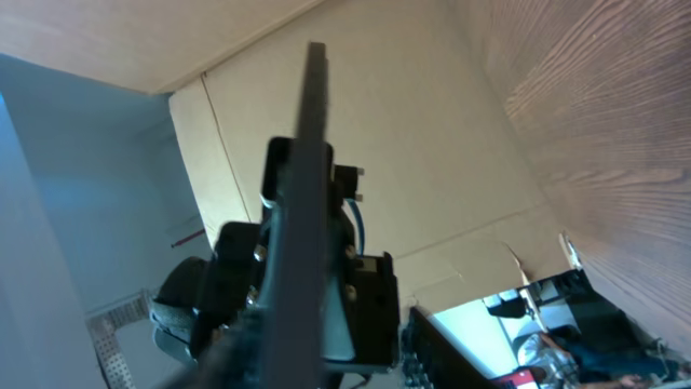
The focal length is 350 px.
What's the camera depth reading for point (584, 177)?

19.9 inches

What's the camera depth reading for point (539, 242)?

29.2 inches

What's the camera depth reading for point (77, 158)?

90.0 inches

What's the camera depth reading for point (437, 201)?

31.7 inches

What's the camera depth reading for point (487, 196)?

30.4 inches

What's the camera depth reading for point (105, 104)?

99.8 inches

